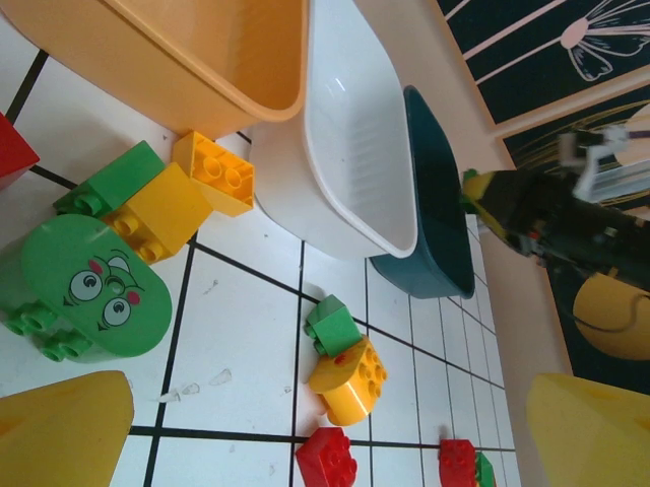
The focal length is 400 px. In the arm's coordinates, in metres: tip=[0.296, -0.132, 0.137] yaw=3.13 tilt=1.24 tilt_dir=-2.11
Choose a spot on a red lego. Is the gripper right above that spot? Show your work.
Red lego: pixel (326, 464)
Where the gripper would land: (64, 418)
Gap right in the image ≈ 0.153 m
Gap up in the image ≈ -0.016 m
Image right, in the arm's axes = (cos(yaw), sin(yaw)) = (cos(3.13), sin(3.13)) = (-1.000, 0.012)
Image up, in the arm's axes = (-sin(yaw), cos(yaw)) = (-0.012, -1.000)
Move = gap right × image right + gap up × image up = 0.153 × (-1.000, 0.012) + (-0.016) × (-0.012, -1.000) = (-0.153, 0.018) m
Goal = tip + move = (0.296, -0.132) + (-0.153, 0.018) = (0.143, -0.114) m
Length of the move = √((-0.153)² + 0.018²) = 0.154 m
Lined up (within 0.02 m)? 0.154 ≥ 0.02, so no
